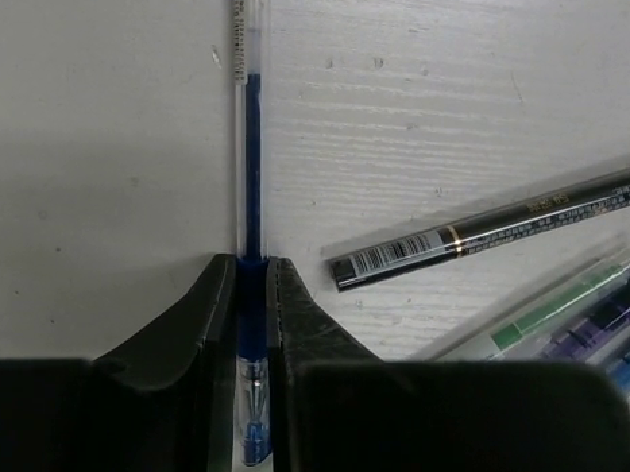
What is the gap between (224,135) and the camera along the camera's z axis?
14.0cm

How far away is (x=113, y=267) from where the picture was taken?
14.5 centimetres

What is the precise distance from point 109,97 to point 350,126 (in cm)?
6.4

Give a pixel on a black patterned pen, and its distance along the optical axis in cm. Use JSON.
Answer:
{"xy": [514, 228], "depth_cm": 15.5}

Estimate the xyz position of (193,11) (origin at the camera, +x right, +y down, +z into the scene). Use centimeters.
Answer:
(-3.1, -5.7, 13.0)

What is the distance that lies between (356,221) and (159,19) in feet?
0.249

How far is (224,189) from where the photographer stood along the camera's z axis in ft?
0.471

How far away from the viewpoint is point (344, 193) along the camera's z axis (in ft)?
0.492

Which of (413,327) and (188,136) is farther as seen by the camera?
(413,327)

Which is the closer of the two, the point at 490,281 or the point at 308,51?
the point at 308,51

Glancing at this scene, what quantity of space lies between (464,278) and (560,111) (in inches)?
2.17

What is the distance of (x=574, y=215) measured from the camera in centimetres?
15.7

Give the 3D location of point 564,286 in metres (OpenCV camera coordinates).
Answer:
(0.077, 0.015, 0.169)

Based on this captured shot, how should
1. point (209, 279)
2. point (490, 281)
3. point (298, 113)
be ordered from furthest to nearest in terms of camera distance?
point (490, 281) > point (298, 113) > point (209, 279)

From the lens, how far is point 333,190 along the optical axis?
14.9cm

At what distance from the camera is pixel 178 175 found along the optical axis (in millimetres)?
141

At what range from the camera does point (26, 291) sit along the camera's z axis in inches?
5.61

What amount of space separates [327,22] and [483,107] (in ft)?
0.164
